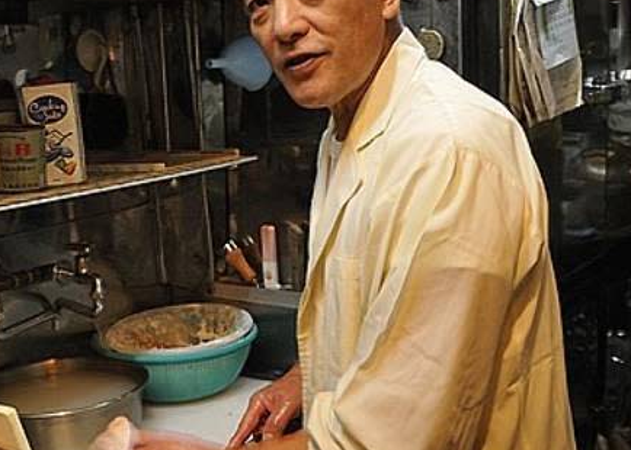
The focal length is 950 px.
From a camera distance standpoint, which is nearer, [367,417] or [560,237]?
[367,417]

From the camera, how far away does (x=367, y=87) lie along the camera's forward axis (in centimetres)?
121

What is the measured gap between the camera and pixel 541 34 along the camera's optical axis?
1.75m

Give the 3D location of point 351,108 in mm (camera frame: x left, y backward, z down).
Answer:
(-46, -1250, -152)

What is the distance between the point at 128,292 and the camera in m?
1.93

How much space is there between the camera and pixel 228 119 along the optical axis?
77.0 inches

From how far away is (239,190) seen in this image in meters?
1.99

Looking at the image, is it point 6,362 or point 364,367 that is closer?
point 364,367

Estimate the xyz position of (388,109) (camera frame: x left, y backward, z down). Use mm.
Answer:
(-89, -1175, -141)

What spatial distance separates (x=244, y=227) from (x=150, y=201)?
21cm

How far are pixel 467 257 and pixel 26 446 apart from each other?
751mm

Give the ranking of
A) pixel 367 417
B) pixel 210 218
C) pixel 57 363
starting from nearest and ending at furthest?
pixel 367 417, pixel 57 363, pixel 210 218

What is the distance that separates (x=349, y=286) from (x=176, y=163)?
63 centimetres

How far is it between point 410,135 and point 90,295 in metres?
0.85

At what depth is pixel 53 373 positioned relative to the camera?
5.40ft

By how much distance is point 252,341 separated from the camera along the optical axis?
1.79 metres

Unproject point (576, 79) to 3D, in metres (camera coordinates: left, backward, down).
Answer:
(-0.52, -1.96, -0.29)

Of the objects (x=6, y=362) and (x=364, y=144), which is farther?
(x=6, y=362)

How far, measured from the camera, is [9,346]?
5.51 feet

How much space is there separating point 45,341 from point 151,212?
0.36 meters

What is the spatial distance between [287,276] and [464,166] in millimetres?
906

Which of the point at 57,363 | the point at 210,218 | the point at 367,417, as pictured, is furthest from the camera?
the point at 210,218

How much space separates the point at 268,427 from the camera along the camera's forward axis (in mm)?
1419
